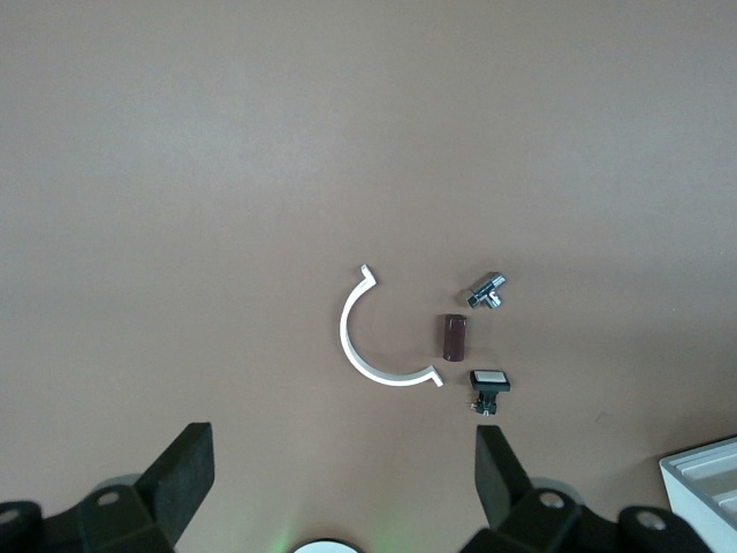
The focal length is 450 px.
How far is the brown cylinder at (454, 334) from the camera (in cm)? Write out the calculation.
Actual size ≈ 6.5 cm
Opposite edges: (453, 361), (455, 315)
Apparent size = √((455 - 453)² + (361 - 315)²) = 46 px
Depth = focal length · actual size / apparent size = 450 · 6.5 / 46 = 63.6 cm
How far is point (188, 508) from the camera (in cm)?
12.9
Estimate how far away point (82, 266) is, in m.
0.630
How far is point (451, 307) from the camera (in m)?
0.628
